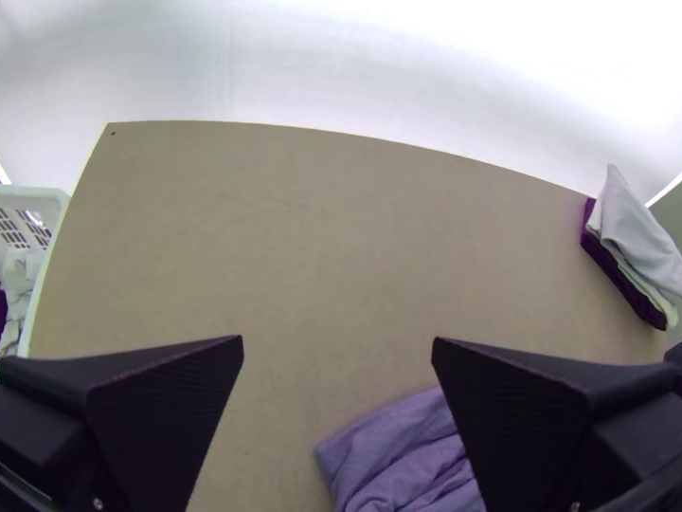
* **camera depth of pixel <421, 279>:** 392mm
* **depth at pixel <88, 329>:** 273mm
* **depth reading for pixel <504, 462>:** 60mm
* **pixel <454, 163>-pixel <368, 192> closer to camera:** Pixel <368, 192>
